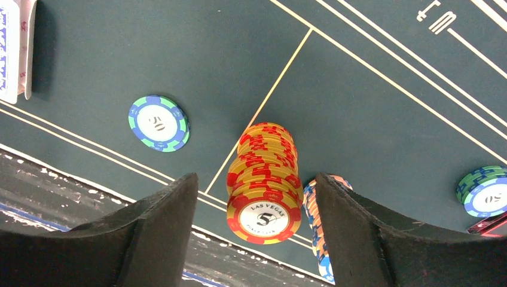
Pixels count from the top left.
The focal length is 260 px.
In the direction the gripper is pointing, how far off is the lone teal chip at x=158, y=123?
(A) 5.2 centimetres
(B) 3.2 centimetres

(A)

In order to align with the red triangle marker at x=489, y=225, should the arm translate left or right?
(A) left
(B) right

(B)

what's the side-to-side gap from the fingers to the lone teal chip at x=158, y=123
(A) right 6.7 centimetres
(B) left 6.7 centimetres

(B)

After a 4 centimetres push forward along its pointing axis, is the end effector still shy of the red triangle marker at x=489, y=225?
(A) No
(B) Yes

(A)

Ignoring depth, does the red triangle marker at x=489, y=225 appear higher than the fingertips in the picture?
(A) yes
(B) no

(B)

